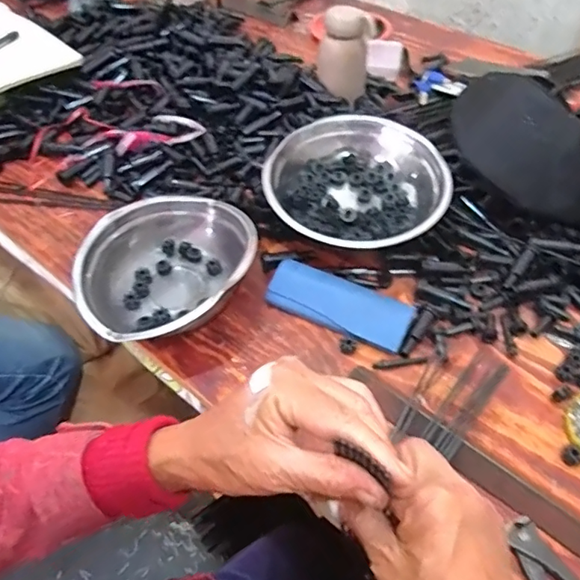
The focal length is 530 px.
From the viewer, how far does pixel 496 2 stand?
6.031ft

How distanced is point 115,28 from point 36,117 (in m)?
0.272

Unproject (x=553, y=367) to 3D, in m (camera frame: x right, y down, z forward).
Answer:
(0.278, 0.082, 0.563)

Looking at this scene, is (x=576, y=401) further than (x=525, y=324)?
No

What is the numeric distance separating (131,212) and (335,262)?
10.07 inches

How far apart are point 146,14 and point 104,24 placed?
84 mm

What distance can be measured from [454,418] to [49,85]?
817 mm

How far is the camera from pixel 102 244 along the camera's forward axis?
61.7 cm

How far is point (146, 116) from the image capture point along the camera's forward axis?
874 mm

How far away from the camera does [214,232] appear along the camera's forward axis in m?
0.669

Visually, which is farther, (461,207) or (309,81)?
(309,81)

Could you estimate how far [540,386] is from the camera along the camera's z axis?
554 millimetres

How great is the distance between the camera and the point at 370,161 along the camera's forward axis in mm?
731

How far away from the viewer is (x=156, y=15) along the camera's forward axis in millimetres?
1030

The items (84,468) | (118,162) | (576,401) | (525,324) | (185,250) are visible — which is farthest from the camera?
(118,162)

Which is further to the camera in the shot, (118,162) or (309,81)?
(309,81)

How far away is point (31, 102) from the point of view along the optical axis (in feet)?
2.886

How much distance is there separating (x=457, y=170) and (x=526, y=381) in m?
0.329

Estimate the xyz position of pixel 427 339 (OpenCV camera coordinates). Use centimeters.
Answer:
(15.0, 5.4, 58.2)

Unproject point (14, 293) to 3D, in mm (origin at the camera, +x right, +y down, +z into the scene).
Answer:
(-502, 6, 973)

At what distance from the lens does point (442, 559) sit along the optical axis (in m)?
0.273

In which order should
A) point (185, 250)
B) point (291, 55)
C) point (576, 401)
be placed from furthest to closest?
point (291, 55)
point (185, 250)
point (576, 401)

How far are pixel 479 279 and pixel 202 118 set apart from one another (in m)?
0.483
